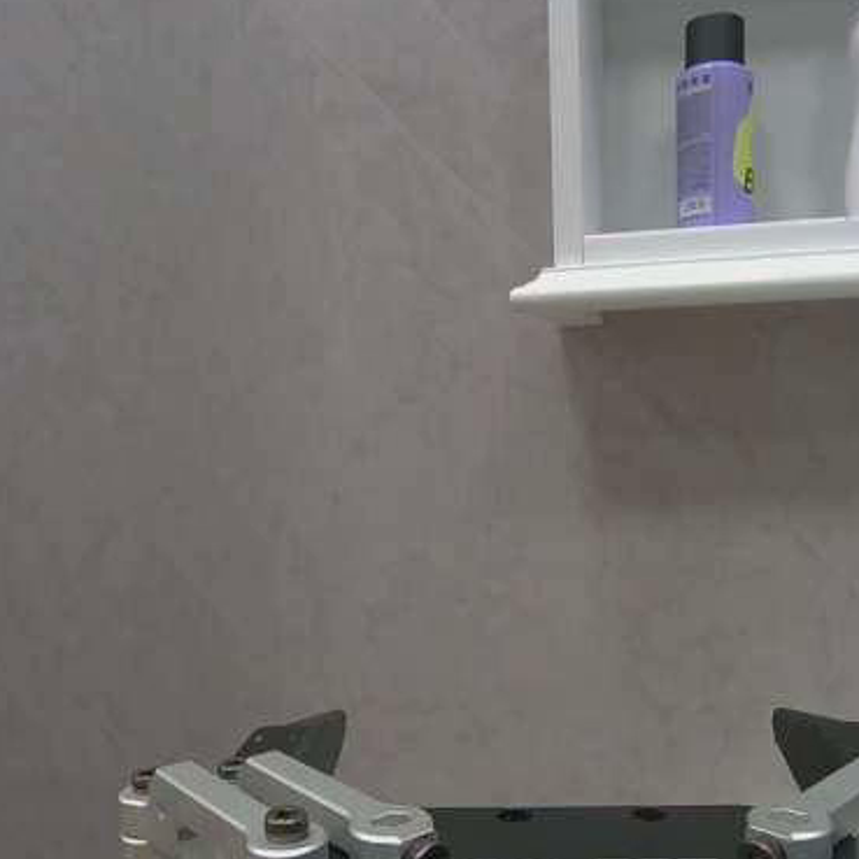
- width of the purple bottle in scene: 0.03 m.
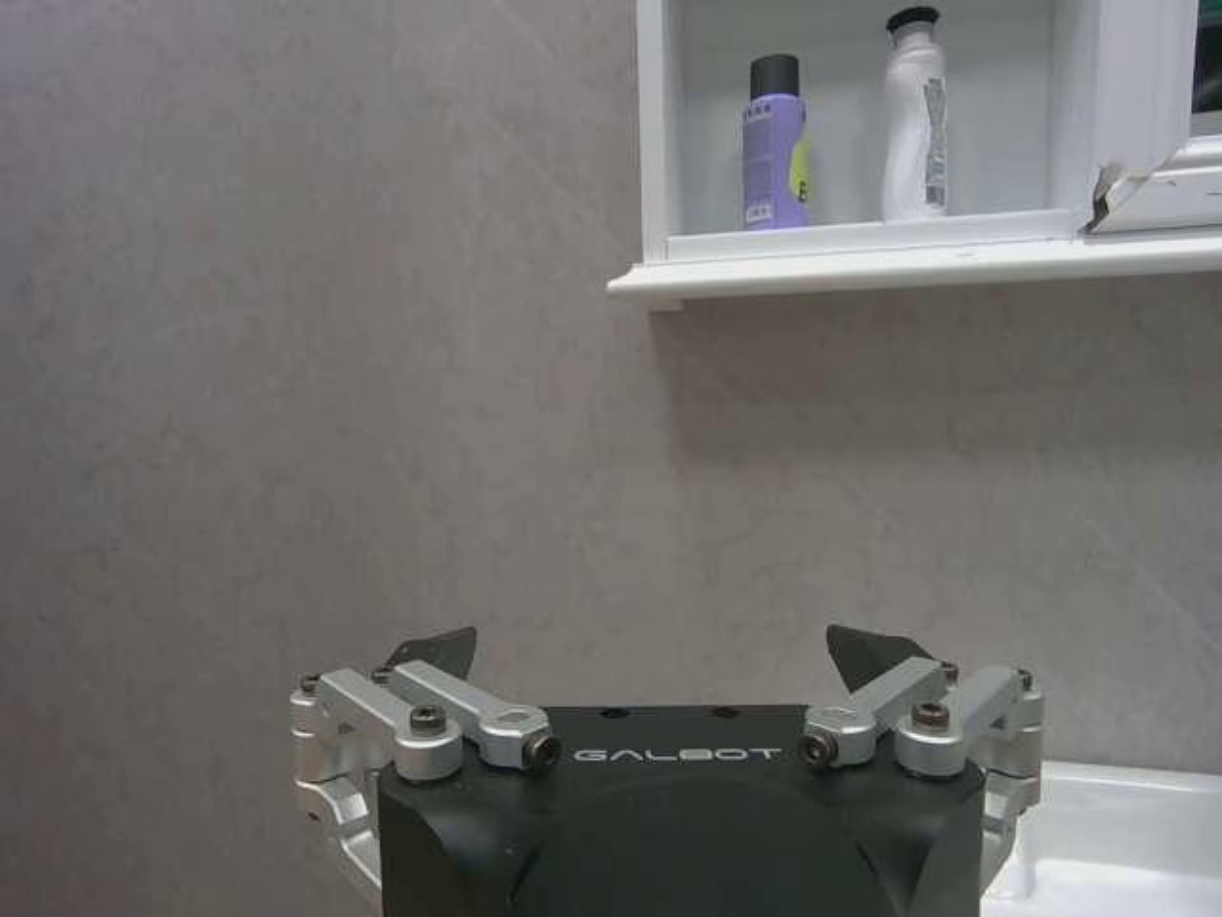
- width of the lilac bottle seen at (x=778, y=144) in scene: 0.03 m.
